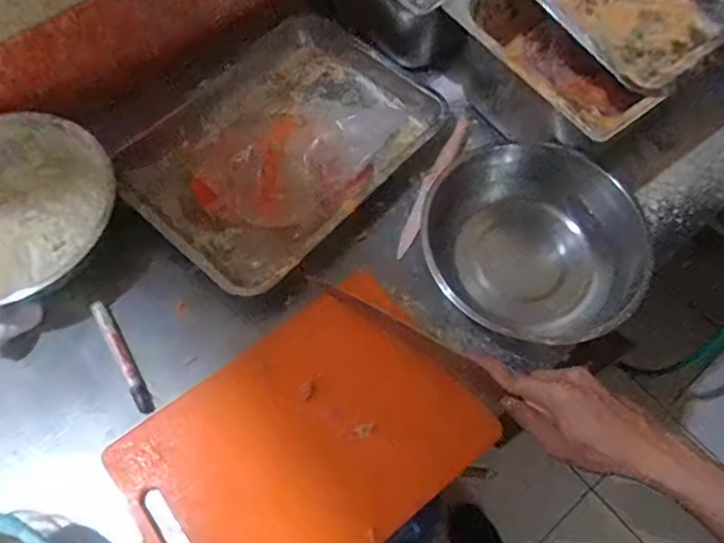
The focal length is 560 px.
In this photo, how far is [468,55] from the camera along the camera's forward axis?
70.3cm

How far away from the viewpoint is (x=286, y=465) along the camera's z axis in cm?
58.7

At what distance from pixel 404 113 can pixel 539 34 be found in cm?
19.5

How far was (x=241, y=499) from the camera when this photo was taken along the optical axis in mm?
574

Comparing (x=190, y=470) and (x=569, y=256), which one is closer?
(x=190, y=470)

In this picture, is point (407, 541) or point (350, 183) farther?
point (350, 183)

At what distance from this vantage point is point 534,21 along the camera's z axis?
0.693 m

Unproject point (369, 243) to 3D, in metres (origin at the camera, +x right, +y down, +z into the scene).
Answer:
(0.009, -0.034, 0.683)

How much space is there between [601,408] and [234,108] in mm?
596

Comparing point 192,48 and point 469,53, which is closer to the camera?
point 469,53

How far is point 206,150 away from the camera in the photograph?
74.7 cm

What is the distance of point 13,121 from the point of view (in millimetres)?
665

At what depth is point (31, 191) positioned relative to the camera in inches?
28.16

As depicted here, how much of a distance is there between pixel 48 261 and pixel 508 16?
0.650m

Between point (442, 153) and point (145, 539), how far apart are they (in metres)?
0.566

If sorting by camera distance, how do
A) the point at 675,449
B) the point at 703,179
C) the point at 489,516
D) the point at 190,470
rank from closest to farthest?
the point at 675,449 → the point at 489,516 → the point at 190,470 → the point at 703,179

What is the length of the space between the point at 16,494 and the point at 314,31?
0.680 m

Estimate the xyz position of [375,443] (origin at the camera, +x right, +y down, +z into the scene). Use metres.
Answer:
(0.014, 0.179, 0.584)

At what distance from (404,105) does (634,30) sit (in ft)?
0.953

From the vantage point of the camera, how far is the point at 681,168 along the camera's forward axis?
74.1cm

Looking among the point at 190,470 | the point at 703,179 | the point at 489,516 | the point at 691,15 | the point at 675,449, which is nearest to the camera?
the point at 675,449

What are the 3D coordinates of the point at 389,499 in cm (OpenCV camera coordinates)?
(2.8, 22.8, 56.1)

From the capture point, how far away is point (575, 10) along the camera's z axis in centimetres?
67.2
